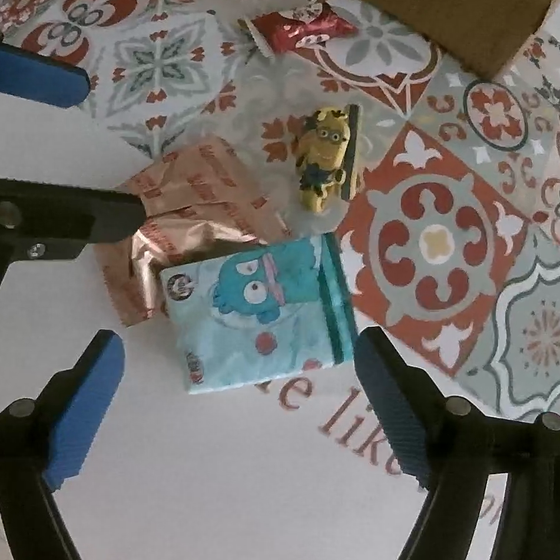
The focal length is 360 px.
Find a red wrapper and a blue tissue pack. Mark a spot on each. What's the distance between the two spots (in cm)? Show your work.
Red wrapper: pixel (312, 25), depth ≈ 17.4 cm
Blue tissue pack: pixel (269, 312), depth ≈ 13.3 cm
Difference in the image plane ≈ 14.8 cm
Depth difference = 17.4 - 13.3 = 4.1 cm
Straight-line distance = sqrt(difference in the image plane^2 + depth difference^2) = sqrt(14.8^2 + 4.1^2) = 15.4 cm
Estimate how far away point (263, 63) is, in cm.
19.1
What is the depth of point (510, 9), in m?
0.118
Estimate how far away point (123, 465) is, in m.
0.151
